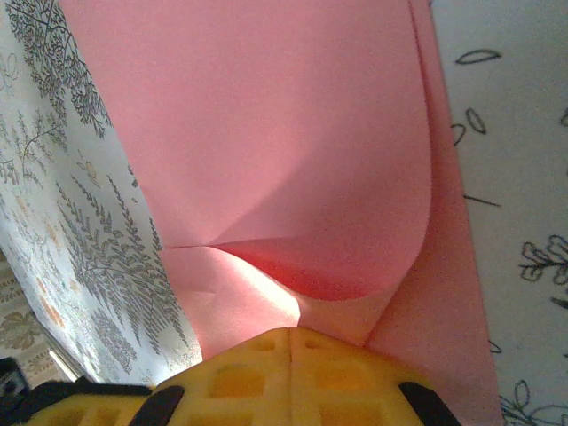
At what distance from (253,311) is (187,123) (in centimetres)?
5.6

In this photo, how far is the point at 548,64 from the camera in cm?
3.9

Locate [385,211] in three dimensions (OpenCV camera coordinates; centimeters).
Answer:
(1.8, 0.0, 6.1)

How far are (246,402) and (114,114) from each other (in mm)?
97

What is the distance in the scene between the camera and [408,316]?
6.6 centimetres

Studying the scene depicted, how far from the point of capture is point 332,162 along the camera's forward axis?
6.5 centimetres

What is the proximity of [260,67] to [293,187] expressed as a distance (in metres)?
0.025

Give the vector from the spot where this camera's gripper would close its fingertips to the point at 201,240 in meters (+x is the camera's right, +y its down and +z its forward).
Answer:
(-0.027, -0.027, 0.014)

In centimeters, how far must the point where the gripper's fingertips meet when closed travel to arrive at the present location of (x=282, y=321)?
0.6

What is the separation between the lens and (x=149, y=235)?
0.130 meters

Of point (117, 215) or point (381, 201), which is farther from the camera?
point (117, 215)

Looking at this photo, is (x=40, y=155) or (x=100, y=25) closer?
(x=100, y=25)

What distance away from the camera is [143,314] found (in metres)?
0.172

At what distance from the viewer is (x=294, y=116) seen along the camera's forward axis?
66 mm

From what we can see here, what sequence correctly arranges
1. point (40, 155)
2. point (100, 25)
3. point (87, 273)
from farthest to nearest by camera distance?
point (87, 273), point (40, 155), point (100, 25)

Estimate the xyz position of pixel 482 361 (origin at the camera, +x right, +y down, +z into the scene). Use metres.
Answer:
(0.034, 0.026, 0.059)

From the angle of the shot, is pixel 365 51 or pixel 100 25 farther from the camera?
pixel 100 25

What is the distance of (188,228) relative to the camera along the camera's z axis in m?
0.109

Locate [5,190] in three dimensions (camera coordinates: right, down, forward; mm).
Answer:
(-236, -19, 287)

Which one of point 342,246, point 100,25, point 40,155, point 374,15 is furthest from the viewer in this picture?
point 40,155

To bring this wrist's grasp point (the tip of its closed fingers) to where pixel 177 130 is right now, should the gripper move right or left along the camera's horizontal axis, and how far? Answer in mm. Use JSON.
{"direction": "left", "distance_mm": 31}

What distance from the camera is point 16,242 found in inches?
14.27

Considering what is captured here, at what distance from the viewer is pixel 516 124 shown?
4.4 centimetres

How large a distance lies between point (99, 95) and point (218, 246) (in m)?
0.065

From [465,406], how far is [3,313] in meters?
0.675

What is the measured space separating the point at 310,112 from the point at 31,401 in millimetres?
127

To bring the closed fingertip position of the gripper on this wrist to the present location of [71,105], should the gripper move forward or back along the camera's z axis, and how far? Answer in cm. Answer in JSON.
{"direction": "forward", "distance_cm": 3.8}
